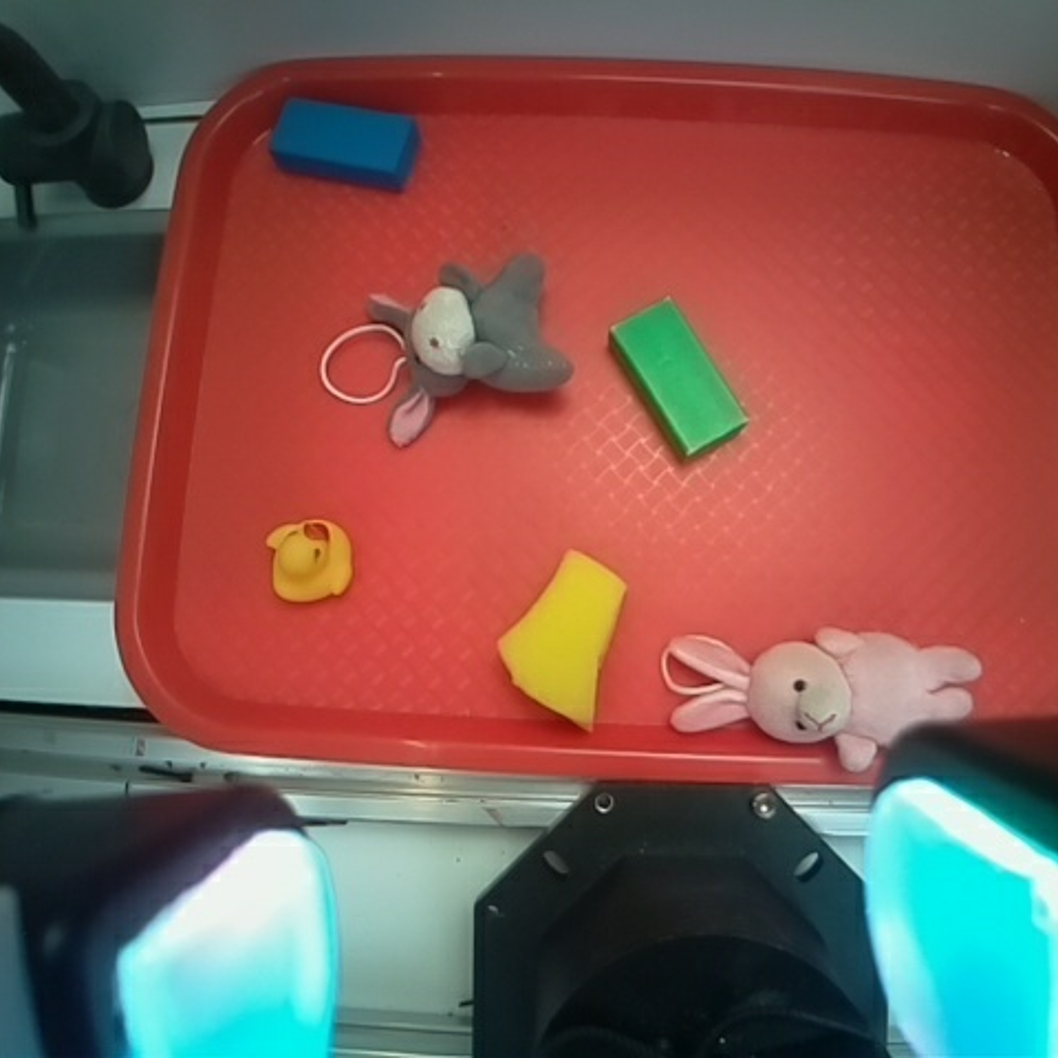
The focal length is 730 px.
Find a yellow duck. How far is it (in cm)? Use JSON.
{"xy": [314, 567], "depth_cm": 27.6}
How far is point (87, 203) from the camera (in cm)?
30.8
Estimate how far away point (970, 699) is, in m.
0.279
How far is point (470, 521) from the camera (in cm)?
29.0
